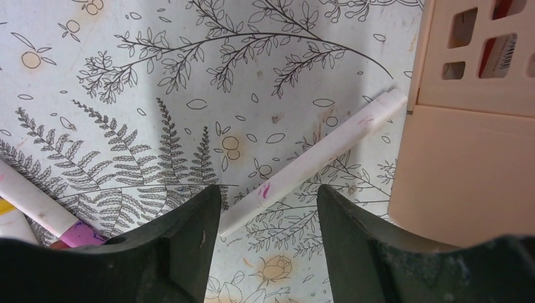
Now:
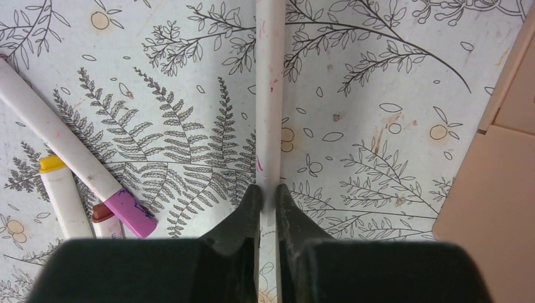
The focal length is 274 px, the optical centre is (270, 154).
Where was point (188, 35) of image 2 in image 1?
[120, 62]
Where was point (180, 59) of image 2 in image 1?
[117, 85]
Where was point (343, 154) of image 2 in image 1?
[288, 153]
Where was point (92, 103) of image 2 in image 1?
[35, 140]
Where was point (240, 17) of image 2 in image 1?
[167, 40]
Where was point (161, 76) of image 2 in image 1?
[101, 104]
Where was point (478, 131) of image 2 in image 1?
[407, 112]
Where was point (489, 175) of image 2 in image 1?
[421, 151]
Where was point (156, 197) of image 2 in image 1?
[115, 224]
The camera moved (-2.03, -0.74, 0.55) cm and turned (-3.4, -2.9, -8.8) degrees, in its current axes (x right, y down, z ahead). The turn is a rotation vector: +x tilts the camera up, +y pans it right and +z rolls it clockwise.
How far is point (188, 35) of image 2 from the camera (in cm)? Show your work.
Same point in image 1: (120, 62)
Lens distortion: small
With the camera's turn undone = (120, 62) rotated by (3.4, 2.9, 8.8) degrees = (151, 25)
Disparity in x = 151 - 188 = -37 px
Pixels from centre = 151 - 270 = -119 px
Depth = (focal length * move right - pixels from centre * move ahead) / disparity = (274 * (-2.03) - (-119) * 0.55) / (-37) = (-556.22 - (-65.45)) / (-37) = -490.77 / (-37) = 13.3 cm
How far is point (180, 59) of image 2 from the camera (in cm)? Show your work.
Same point in image 1: (117, 85)
Lens distortion: small
With the camera's turn undone = (117, 85) rotated by (3.4, 2.9, 8.8) degrees = (145, 48)
Disparity in x = 145 - 180 = -35 px
Pixels from centre = 145 - 270 = -125 px
Depth = (focal length * move right - pixels from centre * move ahead) / disparity = (274 * (-2.03) - (-125) * 0.55) / (-35) = (-556.22 - (-68.75)) / (-35) = -487.47 / (-35) = 13.9 cm
